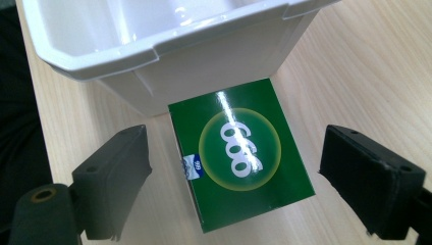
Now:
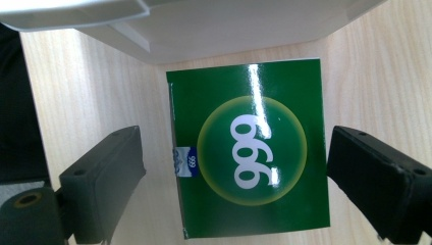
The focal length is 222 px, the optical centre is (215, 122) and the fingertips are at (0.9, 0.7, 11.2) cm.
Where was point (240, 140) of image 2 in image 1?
[230, 141]
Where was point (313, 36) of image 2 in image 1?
[266, 72]
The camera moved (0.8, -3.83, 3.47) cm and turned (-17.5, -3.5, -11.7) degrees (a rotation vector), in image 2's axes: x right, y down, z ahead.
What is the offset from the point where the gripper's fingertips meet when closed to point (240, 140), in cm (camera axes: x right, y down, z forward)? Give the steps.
Match in image 1: (230, 141)
Lens distortion: small
Without the rotation = (230, 141) rotated by (17.5, 3.5, 11.7) degrees = (247, 77)
Shift in y = 77 − 140 = -63 px
Pixels from centre = 77 − 122 = -45 px
Depth = (focal length × move down − pixels from centre × move ahead) / shift = (222 × (-3.83) − (-45) × 3.47) / (-63) = (-850.26 − (-156.15)) / (-63) = -694.11 / (-63) = 11.0 cm
Right of the camera = (x − centre x) × depth / focal length = (240 − 215) × 11.0 / 222 = 1.2 cm
Down from the camera = (y − centre y) × depth / focal length = (140 − 122) × 11.0 / 222 = 0.9 cm
Offset = (right, down, depth) − fingertips = (1.2, 0.9, 11.0) − (0.9, 0.7, 11.2) = (0.3, 0.2, -0.2) cm
Between the fingers? yes
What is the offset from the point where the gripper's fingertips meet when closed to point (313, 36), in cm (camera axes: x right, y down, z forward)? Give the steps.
Match in image 1: (266, 72)
Lens distortion: small
Without the rotation = (266, 72) rotated by (17.5, 3.5, 11.7) degrees = (306, 7)
Shift in y = 7 − 36 = -29 px
Pixels from centre = 7 − 122 = -115 px
Depth = (focal length × move down − pixels from centre × move ahead) / shift = (222 × (-3.83) − (-115) × 3.47) / (-29) = (-850.26 − (-399.05)) / (-29) = -451.21 / (-29) = 15.6 cm
Right of the camera = (x − centre x) × depth / focal length = (313 − 215) × 15.6 / 222 = 6.9 cm
Down from the camera = (y − centre y) × depth / focal length = (36 − 122) × 15.6 / 222 = -6.0 cm
Offset = (right, down, depth) − fingertips = (6.9, -6.0, 15.6) − (0.9, 0.7, 11.2) = (6.0, -6.7, 4.4) cm
Between the fingers? no
